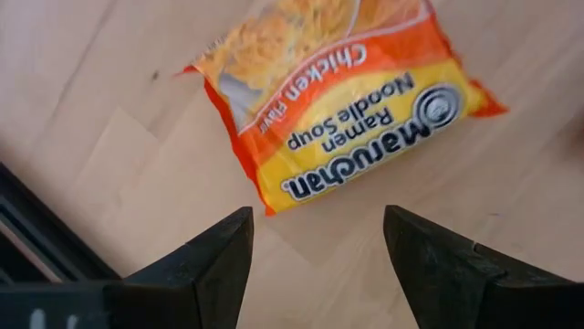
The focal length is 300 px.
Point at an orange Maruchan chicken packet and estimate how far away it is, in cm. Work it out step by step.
Location: (338, 109)
Edge pixels: (227, 129), (443, 32)
Apparent size = sqrt((443 - 227)**2 + (129 - 32)**2) = 237 px
Real size ~ 11.7 cm
Distance from the camera = focal length * real size / apparent size = 300 * 11.7 / 237 = 14.8 cm
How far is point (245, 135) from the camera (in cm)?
16.0
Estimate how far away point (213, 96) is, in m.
0.167
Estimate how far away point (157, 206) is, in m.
0.211
